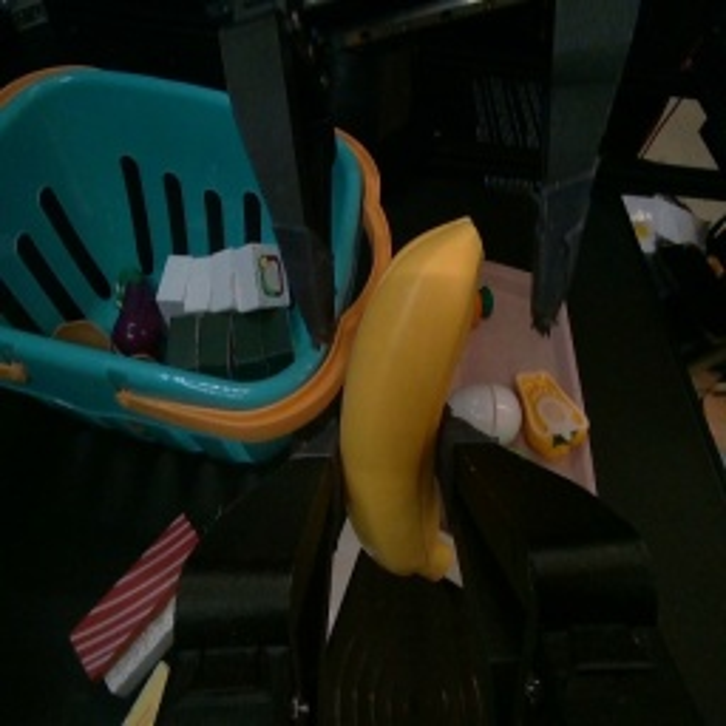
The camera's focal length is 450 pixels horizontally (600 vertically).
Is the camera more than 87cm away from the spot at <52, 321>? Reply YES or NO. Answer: NO.
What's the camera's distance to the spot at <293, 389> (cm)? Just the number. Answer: 23.5
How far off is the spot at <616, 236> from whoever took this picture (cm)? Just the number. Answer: 47.2
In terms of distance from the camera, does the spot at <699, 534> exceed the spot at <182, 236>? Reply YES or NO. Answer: NO.
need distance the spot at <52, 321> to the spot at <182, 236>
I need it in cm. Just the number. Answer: 11.4
